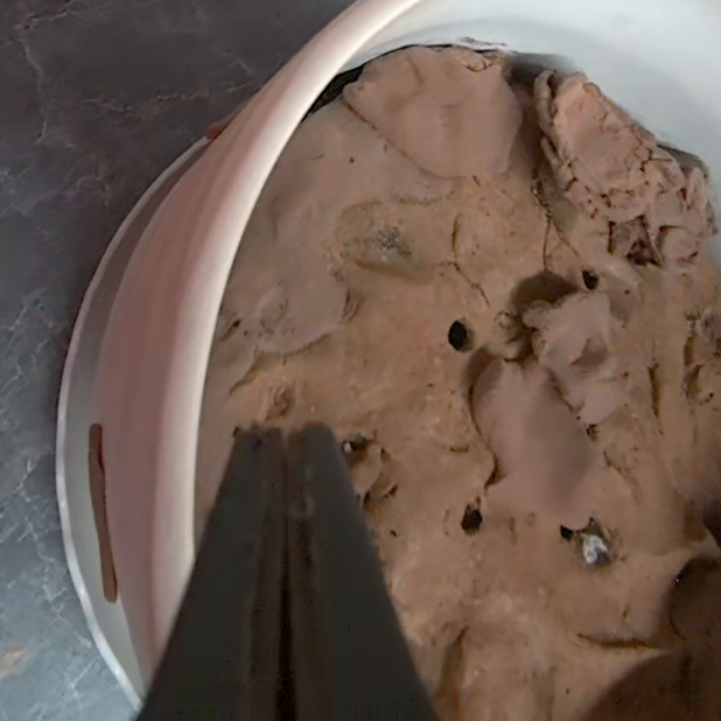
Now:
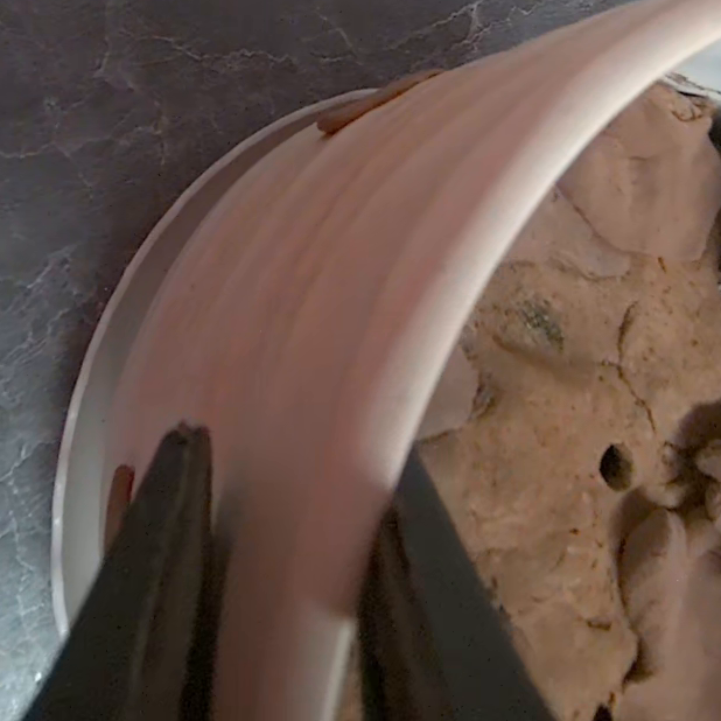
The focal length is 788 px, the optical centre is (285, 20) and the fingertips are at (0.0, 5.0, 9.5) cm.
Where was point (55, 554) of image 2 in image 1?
[67, 543]
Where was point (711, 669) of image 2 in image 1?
[553, 467]
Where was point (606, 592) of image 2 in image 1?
[462, 424]
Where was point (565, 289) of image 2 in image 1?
[406, 215]
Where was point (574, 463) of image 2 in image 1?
[426, 338]
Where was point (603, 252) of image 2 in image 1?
[430, 181]
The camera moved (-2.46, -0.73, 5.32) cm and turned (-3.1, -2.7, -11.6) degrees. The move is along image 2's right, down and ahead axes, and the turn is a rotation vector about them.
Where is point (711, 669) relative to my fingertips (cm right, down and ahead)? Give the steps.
In image 1: (553, 467)
Lens distortion: small
Without the rotation = (553, 467) rotated by (3.1, 2.7, 11.6) degrees = (496, 465)
Parallax in x = 496 − 711 = -215 px
Pixels from centre = 496 − 285 = 211 px
Depth = (focal length × move right − pixels from centre × move ahead) ÷ parallax = (788 × (-2.46) − 211 × 5.32) ÷ (-215) = (-1938.48 − 1122.52) ÷ (-215) = -3061 ÷ (-215) = 14.2 cm
Right of the camera ≈ 7.7 cm
Down from the camera ≈ 11.0 cm
Offset = (right, down, depth) − fingertips = (7.7, 11.0, 14.2) − (0.0, 5.0, 9.5) = (7.7, 6.0, 4.7) cm
Would the fingertips close on that exact spot? no
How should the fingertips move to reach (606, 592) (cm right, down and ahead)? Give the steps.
In image 1: (462, 424)
Lens distortion: small
Without the rotation = (462, 424) rotated by (3.1, 2.7, 11.6) degrees = (416, 405)
Parallax in x = 416 − 606 = -190 px
Pixels from centre = 416 − 285 = 131 px
Depth = (focal length × move right − pixels from centre × move ahead) ÷ parallax = (788 × (-2.46) − 131 × 5.32) ÷ (-190) = (-1938.48 − 696.92) ÷ (-190) = -2635.4 ÷ (-190) = 13.9 cm
Right of the camera ≈ 5.7 cm
Down from the camera ≈ 9.5 cm
Offset = (right, down, depth) − fingertips = (5.7, 9.5, 13.9) − (0.0, 5.0, 9.5) = (5.7, 4.5, 4.4) cm
Would the fingertips close on that exact spot? no
